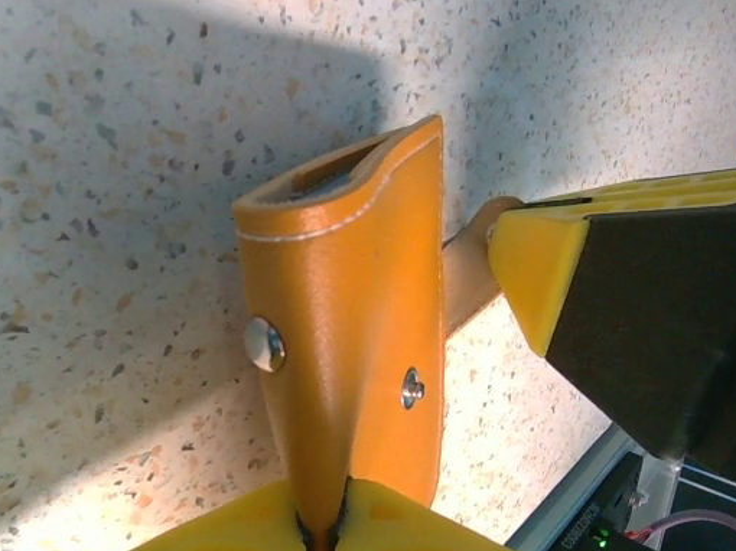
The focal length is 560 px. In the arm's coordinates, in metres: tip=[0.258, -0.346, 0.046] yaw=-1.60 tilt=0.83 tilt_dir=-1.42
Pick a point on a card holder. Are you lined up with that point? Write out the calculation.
Card holder: pixel (358, 326)
Where the gripper would land if lowered straight down: (200, 437)
Error right in the picture ≈ 0.000 m
Error up in the picture ≈ 0.035 m
Picture right, in the arm's axes = (cos(yaw), sin(yaw)) = (cos(-1.60), sin(-1.60)) = (-0.029, -1.000)
Picture up, in the arm's axes = (-sin(yaw), cos(yaw)) = (1.000, -0.029)
Move = error right × picture right + error up × picture up = 0.000 × (-0.029, -1.000) + 0.035 × (1.000, -0.029) = (0.035, -0.001) m
Goal = tip + move = (0.258, -0.346) + (0.035, -0.001) = (0.293, -0.347) m
Distance to move = √(0.035² + (-0.001)²) = 0.035 m
Lined up (within 0.02 m)? 0.035 ≥ 0.02, so no
